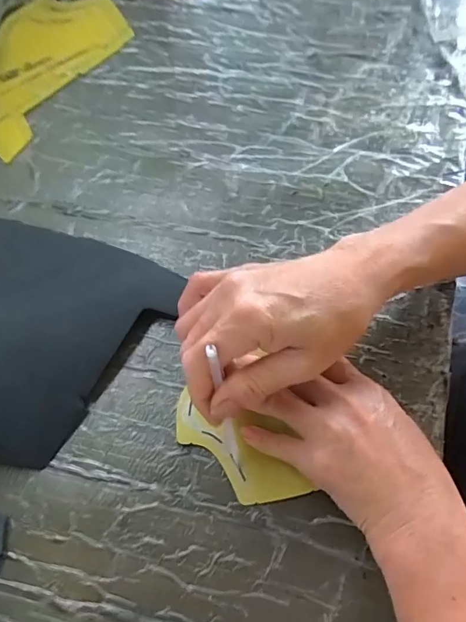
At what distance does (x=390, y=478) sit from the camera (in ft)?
0.747

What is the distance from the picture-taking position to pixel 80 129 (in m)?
0.426

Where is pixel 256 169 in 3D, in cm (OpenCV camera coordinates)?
(2.0, -11.6, 39.6)

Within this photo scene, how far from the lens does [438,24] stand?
444 mm

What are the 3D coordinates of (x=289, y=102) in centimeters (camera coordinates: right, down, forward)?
(5.0, -18.0, 42.1)

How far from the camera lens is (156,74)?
44.9 centimetres

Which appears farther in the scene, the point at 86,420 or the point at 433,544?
the point at 86,420

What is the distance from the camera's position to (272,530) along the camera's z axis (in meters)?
0.275

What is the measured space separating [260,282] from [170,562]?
187mm

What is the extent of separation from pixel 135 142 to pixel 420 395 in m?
0.318

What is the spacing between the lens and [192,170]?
39.9cm

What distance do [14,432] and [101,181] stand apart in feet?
0.724

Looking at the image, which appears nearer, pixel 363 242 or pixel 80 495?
pixel 363 242

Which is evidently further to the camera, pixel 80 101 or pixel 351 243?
pixel 80 101

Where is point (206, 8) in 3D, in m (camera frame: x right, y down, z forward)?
(-0.025, -0.288, 0.476)

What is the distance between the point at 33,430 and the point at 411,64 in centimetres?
43.8

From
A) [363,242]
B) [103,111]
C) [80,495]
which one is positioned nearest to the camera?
[363,242]

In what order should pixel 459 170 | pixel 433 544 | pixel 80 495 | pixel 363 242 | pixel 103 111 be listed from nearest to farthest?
pixel 433 544 → pixel 363 242 → pixel 80 495 → pixel 459 170 → pixel 103 111

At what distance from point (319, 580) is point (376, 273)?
0.622ft

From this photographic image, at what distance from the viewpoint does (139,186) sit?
0.396 meters

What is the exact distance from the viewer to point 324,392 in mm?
263

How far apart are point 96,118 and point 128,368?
0.787ft

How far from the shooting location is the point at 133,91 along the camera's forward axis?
44.1 cm
